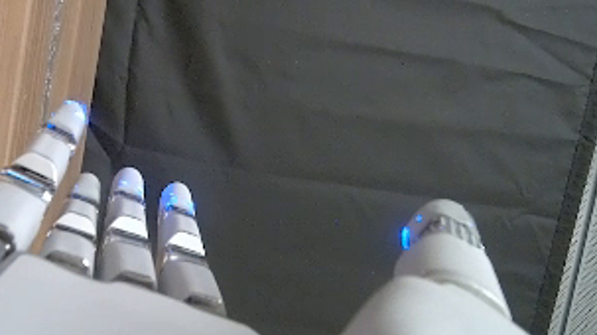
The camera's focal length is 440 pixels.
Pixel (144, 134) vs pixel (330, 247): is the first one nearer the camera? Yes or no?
yes

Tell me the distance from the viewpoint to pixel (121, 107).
60.9 centimetres

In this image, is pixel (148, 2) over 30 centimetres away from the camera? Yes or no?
yes

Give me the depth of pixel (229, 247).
67.4 centimetres

